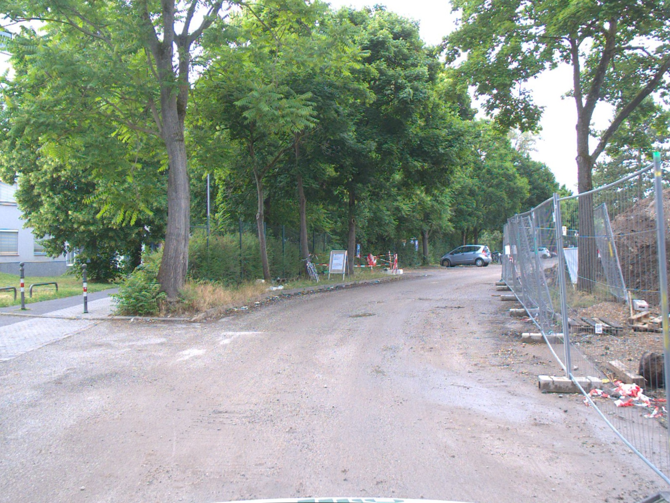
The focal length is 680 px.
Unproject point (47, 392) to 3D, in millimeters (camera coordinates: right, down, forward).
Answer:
(-3071, 1440, 7158)

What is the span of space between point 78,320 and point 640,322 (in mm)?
10796

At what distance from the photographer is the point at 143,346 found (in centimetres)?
1049

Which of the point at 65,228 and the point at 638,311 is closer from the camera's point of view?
the point at 638,311

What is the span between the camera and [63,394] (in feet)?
23.1

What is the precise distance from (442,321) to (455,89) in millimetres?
5069

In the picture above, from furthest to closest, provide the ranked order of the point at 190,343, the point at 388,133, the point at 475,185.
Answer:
the point at 475,185
the point at 388,133
the point at 190,343

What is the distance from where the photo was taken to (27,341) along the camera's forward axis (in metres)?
11.0

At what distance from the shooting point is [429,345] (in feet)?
34.2

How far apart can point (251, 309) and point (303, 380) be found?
8.16m

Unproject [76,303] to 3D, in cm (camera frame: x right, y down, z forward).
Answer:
(-681, 131, 1764)

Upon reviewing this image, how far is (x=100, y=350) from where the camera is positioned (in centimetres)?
1015

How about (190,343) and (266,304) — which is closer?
(190,343)

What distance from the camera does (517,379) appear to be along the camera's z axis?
7854 millimetres

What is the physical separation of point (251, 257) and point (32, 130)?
9.00 metres

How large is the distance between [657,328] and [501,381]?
5.05 meters

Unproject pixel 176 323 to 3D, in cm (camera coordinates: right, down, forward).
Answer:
(-314, 135, 1325)

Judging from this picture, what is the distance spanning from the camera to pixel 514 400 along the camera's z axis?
6781 mm

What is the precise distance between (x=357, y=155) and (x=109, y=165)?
11.6 metres

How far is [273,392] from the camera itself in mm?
7275

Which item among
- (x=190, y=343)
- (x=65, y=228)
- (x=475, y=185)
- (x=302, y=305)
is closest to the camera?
(x=190, y=343)

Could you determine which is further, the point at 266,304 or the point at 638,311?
the point at 266,304

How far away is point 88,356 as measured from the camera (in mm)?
9542
